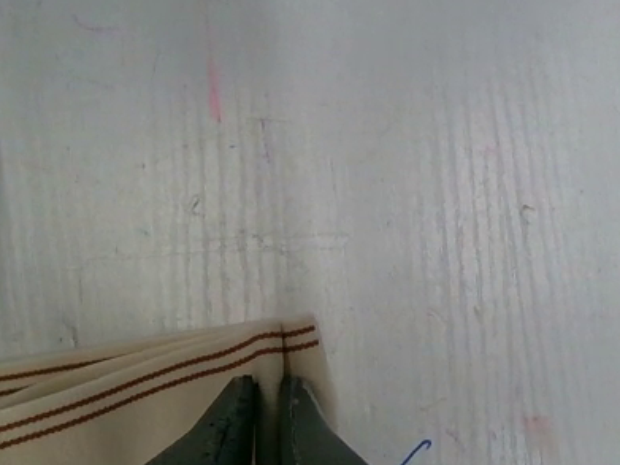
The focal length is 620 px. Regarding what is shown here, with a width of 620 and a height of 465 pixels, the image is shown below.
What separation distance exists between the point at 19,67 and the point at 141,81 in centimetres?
3.2

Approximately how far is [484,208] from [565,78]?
0.124ft

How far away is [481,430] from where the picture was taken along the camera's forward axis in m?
0.15

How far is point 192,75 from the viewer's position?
0.16 metres

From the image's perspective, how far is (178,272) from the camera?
0.16 meters

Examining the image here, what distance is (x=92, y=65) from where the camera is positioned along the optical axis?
161 millimetres

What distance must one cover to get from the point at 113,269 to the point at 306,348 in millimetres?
53

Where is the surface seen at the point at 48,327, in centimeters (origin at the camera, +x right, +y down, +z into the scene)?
(-6.7, 2.5, 15.7)

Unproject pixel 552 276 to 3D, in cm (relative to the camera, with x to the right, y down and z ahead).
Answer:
(6.0, 1.1, 15.3)

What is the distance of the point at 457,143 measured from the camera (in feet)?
0.51

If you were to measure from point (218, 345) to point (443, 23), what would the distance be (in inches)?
3.85

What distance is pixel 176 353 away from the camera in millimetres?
151

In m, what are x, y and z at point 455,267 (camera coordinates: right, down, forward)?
(0.036, 0.009, 0.154)

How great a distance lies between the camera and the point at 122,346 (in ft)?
0.50

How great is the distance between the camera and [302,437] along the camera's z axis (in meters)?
0.10

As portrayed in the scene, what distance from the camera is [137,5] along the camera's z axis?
0.531 ft

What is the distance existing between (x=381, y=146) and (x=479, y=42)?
0.04 meters

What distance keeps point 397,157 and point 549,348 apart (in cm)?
6.1
